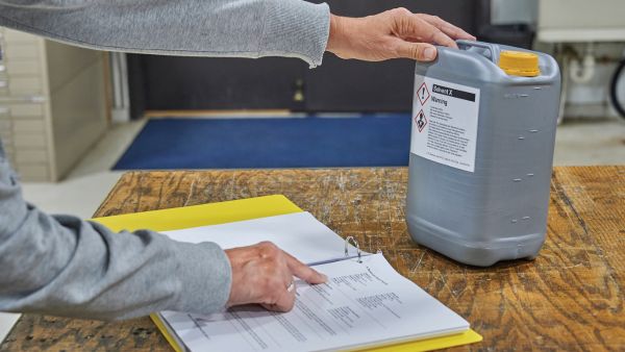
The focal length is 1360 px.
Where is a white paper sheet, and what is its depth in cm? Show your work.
Location: (276, 231)
Endpoints: (168, 231), (355, 250)
Span in the image = √((355 − 168)² + (250 − 231)²) = 188 px
True span ≈ 23.6 cm
Depth = focal length × true span ÷ span in the image = 1360 × 23.6 ÷ 188 = 170.7 cm
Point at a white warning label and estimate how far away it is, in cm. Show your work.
Location: (445, 122)
Endpoints: (435, 79), (456, 168)
Span in the image = √((456 − 435)² + (168 − 79)²) = 91 px
True span ≈ 10.6 cm
Depth = focal length × true span ÷ span in the image = 1360 × 10.6 ÷ 91 = 158.4 cm
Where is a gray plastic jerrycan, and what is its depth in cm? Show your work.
Location: (481, 151)
Endpoints: (473, 264), (492, 45)
Span in the image = √((492 − 473)² + (264 − 45)²) = 220 px
True span ≈ 25.5 cm
Depth = focal length × true span ÷ span in the image = 1360 × 25.5 ÷ 220 = 157.6 cm
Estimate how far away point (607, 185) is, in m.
1.887
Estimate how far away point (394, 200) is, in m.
1.845
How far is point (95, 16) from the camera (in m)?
1.702
